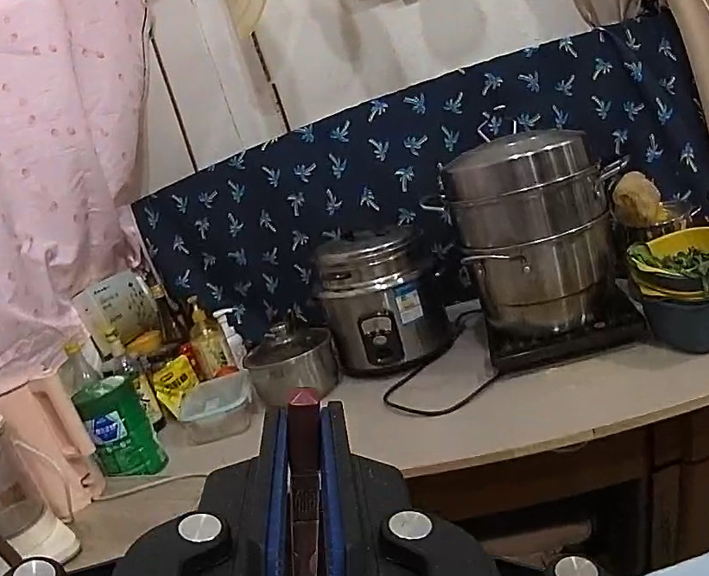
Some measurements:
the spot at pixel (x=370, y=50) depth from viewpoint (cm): 123.5
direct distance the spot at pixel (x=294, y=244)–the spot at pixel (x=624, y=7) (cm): 99.8
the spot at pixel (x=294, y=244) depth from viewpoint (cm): 130.9
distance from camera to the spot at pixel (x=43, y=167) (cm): 104.4
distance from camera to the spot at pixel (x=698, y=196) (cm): 95.7
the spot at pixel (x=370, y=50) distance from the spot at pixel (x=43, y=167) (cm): 83.0
